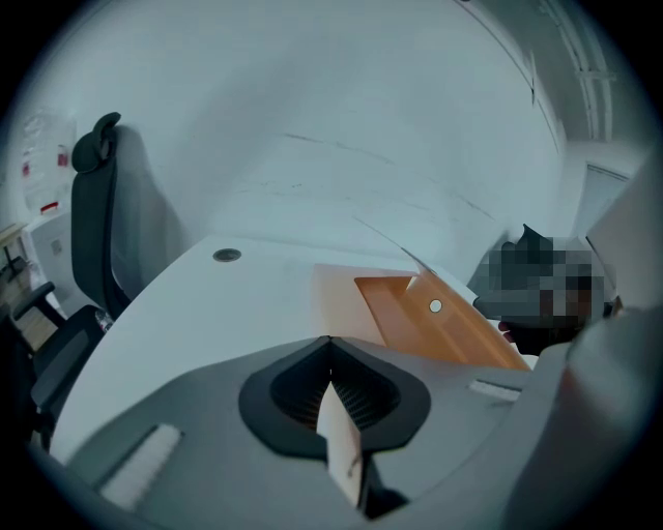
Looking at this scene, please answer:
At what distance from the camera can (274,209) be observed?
0.429m

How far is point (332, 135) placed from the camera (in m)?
0.357

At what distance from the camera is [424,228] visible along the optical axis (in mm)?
535

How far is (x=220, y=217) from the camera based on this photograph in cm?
40.8

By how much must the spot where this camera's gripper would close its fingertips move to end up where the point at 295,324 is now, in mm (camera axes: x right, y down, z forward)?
(-65, 48, 127)

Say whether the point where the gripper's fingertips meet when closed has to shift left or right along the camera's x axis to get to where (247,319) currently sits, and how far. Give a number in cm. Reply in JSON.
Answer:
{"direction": "left", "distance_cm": 13.9}

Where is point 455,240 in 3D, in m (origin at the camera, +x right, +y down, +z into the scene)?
(0.554, -0.092, 0.589)

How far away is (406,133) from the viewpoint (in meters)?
0.371

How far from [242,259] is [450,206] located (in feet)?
2.389

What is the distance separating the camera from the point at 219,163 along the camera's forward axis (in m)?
0.337

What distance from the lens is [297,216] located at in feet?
1.476

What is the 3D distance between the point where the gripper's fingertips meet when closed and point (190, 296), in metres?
0.272

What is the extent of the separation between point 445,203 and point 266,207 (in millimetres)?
634

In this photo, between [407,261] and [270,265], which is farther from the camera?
[407,261]

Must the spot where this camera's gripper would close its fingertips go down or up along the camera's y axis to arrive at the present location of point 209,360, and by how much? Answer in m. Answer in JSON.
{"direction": "down", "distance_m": 0.072}

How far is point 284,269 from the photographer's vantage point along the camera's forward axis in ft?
1.162

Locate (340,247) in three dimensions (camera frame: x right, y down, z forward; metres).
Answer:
(0.031, -0.045, 0.518)

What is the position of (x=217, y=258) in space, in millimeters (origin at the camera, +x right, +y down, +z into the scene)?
(-271, -7, 324)

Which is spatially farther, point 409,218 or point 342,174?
point 409,218

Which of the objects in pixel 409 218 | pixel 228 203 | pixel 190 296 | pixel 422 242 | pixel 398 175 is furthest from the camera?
pixel 422 242

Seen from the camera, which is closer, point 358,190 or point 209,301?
point 209,301

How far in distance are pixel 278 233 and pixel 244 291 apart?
0.795 ft

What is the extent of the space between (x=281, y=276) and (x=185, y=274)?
0.662 feet

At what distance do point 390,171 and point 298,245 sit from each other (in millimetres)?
367

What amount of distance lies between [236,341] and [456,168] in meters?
0.794

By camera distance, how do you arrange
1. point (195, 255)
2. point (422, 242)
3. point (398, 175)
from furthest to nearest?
point (422, 242) → point (398, 175) → point (195, 255)

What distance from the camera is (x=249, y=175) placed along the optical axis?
37.1 cm
